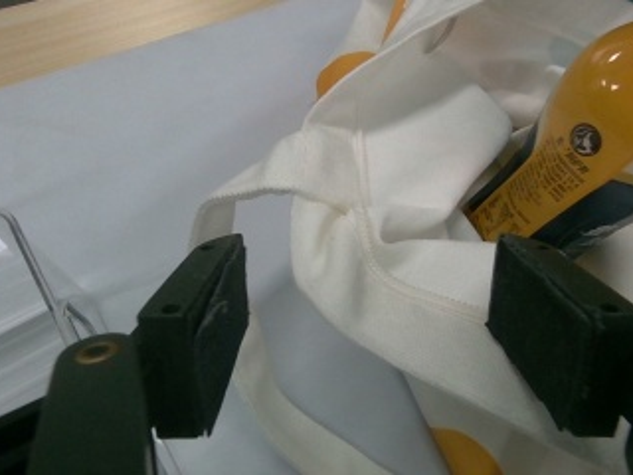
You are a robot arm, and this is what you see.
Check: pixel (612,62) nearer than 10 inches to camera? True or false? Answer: True
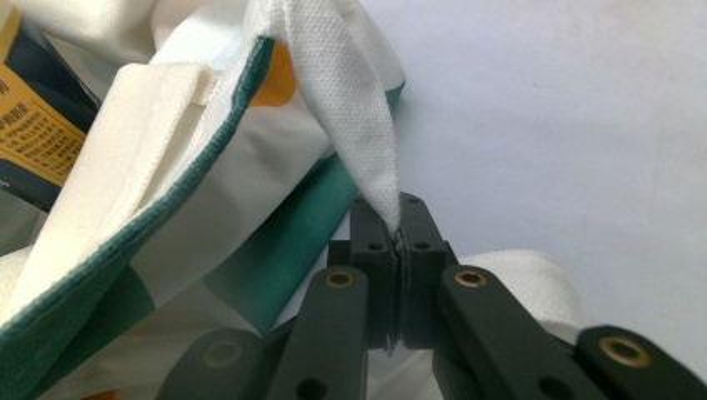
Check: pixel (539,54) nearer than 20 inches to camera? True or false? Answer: True
